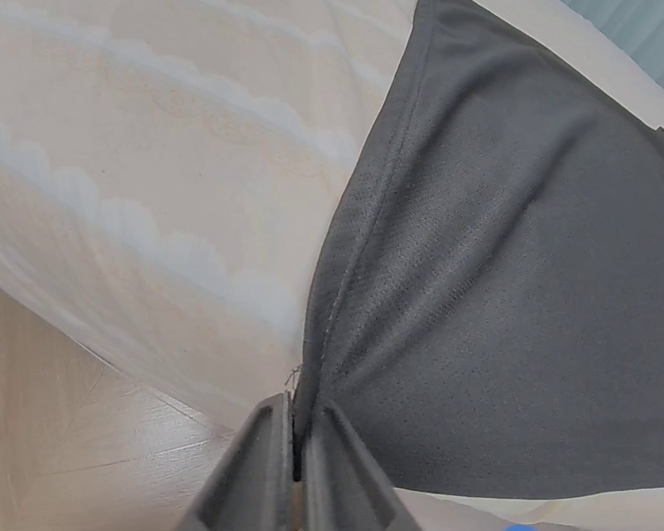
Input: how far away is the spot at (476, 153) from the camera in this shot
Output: approximately 17.5 centimeters
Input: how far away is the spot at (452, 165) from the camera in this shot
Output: approximately 16.6 centimeters
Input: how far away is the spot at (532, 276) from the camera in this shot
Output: approximately 15.8 centimeters
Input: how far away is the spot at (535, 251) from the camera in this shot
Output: approximately 16.5 centimeters
